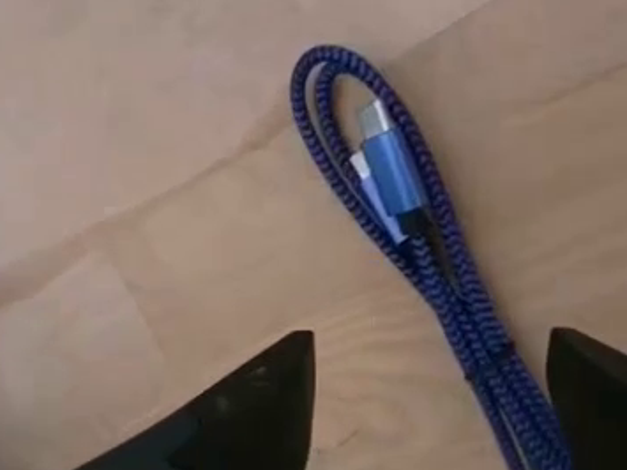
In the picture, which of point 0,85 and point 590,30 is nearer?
point 590,30

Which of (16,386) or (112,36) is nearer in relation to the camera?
(112,36)

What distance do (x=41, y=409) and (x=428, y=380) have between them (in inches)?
6.08

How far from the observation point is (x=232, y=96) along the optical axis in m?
0.172

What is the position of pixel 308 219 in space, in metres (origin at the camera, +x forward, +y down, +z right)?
(0.170, -0.004, -0.001)

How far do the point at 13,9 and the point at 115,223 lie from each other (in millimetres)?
74

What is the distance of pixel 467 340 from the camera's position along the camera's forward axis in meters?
0.151

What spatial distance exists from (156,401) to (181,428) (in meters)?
0.149

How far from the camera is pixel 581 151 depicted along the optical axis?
0.451 feet

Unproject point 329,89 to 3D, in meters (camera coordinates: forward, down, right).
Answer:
(0.158, -0.039, 0.005)

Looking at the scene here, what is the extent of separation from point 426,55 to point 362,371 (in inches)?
3.66

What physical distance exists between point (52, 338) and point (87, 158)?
0.232 feet

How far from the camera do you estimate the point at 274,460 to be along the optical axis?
78 mm

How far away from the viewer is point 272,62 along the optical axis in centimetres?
16.5

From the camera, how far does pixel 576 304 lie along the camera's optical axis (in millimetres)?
145

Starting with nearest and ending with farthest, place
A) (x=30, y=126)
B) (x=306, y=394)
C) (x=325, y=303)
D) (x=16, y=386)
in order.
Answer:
(x=306, y=394), (x=325, y=303), (x=30, y=126), (x=16, y=386)

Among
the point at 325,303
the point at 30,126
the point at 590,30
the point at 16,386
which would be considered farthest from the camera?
the point at 16,386

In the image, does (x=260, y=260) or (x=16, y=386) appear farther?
(x=16, y=386)

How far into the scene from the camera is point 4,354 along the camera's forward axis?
231 millimetres

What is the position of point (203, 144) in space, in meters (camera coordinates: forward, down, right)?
(0.178, -0.027, -0.032)

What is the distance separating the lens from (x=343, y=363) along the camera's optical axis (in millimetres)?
175

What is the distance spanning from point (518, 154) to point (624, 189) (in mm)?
28

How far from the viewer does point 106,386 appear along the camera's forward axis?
214 mm
